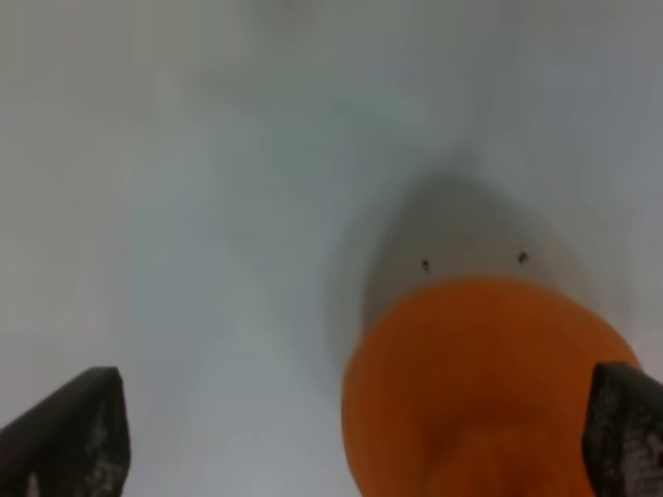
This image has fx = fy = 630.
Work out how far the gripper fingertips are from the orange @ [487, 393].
Around 6.6 centimetres to the orange @ [487, 393].
